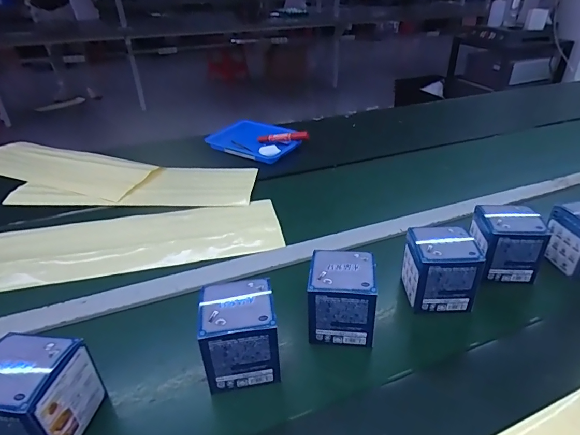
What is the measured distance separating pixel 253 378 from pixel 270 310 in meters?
0.085

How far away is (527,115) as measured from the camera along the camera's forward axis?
1.493 metres

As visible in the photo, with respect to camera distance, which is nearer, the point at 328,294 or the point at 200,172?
the point at 328,294

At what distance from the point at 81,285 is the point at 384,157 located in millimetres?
736

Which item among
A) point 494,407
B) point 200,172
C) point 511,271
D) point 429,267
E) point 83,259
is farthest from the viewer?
point 200,172

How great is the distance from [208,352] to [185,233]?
340 mm

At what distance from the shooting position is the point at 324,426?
0.413 m

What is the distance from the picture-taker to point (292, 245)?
673 mm

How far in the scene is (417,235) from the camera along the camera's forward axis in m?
0.538

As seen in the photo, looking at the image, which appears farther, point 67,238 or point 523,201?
point 523,201

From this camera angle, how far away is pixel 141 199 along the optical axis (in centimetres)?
79.8

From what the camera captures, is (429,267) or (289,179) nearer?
(429,267)

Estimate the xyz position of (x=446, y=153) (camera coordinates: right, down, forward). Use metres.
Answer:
(0.423, -0.173, 1.013)

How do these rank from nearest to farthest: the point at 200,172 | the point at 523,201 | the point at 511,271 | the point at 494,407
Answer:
the point at 494,407 → the point at 511,271 → the point at 523,201 → the point at 200,172

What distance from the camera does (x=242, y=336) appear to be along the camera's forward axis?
40.4 cm

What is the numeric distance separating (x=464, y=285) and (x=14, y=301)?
0.633m

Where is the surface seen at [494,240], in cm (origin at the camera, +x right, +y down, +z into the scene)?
(29.6, 3.3, 53.8)

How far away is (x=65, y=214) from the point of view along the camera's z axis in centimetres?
77.3

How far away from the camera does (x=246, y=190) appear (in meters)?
0.828

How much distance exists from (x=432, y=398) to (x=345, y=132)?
795 mm

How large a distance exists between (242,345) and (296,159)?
0.610 m

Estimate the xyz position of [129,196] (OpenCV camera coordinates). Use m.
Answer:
(-0.331, -0.044, 0.815)

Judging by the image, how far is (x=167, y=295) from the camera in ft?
1.898
